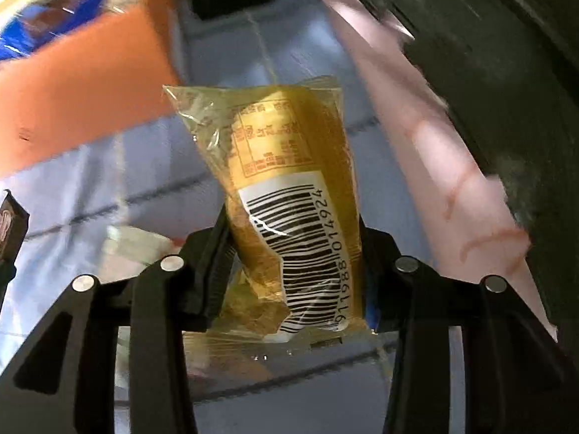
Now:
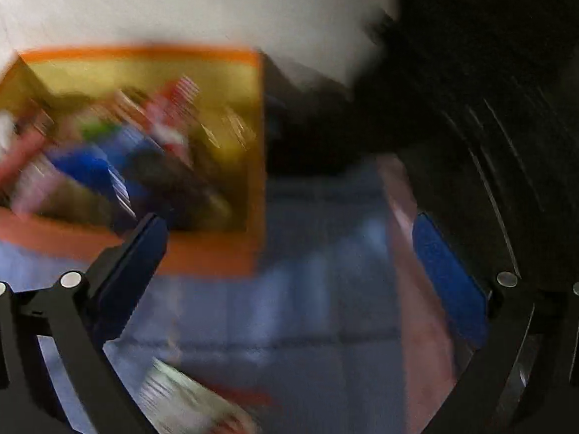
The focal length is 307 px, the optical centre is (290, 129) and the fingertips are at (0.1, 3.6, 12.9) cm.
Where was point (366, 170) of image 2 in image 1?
out of view
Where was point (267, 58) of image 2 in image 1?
out of view
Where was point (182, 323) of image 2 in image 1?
[128, 175]
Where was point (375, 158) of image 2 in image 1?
out of view
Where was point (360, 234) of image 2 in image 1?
[303, 39]
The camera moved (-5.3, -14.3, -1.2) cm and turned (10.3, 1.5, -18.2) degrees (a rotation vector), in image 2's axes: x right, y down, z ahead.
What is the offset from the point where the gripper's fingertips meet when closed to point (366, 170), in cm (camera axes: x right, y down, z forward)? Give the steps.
Match in image 1: out of view, so can't triangulate
Estimated depth ≈ 36.1 cm
Right of the camera ≈ 9.2 cm
Down from the camera ≈ 5.0 cm
Offset = (right, down, depth) − fingertips = (9.2, 5.0, 36.1) − (0.1, 3.6, 12.9) = (9.1, 1.4, 23.2) cm
Would the fingertips close on that exact spot? no
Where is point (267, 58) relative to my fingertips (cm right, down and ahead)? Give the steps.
Match in image 1: out of view, so can't triangulate
Estimated depth ≈ 33.4 cm
Right of the camera ≈ -2.5 cm
Down from the camera ≈ -7.9 cm
Offset = (right, down, depth) − fingertips = (-2.5, -7.9, 33.4) − (0.1, 3.6, 12.9) = (-2.6, -11.5, 20.5) cm
Would the fingertips close on that exact spot? no
